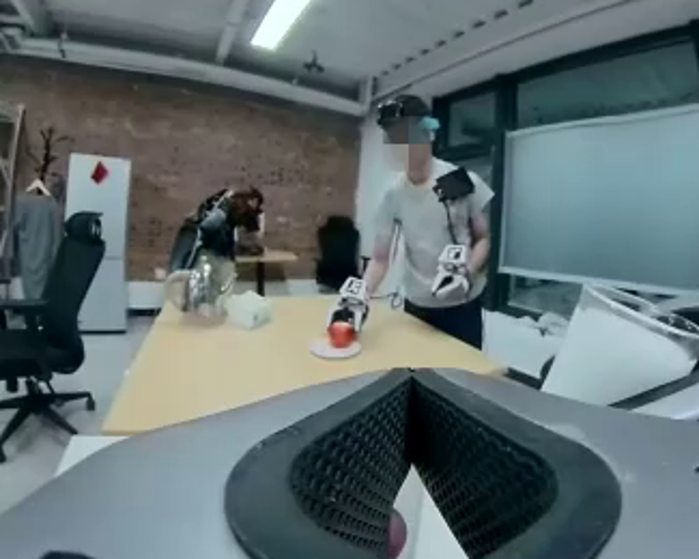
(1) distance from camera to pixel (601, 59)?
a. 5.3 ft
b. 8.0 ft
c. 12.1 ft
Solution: a
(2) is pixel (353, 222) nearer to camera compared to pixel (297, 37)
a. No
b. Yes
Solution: a
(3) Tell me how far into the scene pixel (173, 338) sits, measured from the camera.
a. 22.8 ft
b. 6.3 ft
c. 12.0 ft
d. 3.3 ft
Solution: d
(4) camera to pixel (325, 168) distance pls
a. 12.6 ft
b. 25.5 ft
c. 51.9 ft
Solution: a
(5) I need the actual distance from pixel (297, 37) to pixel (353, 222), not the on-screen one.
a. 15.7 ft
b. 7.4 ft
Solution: b
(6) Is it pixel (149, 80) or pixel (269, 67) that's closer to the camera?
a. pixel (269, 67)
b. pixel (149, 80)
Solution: b
